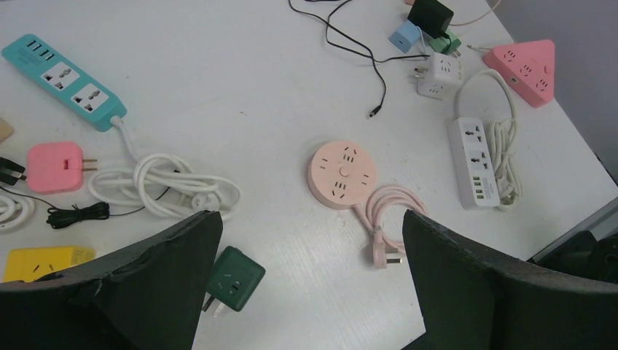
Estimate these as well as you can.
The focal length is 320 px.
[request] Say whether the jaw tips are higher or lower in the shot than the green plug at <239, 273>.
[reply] In the shot, the jaw tips appear higher than the green plug at <239, 273>.
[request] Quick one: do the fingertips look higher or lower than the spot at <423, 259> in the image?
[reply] In the image, the fingertips appear higher than the spot at <423, 259>.
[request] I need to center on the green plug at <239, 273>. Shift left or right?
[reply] From what I can see, left.
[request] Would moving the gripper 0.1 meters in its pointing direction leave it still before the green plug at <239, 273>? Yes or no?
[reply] No
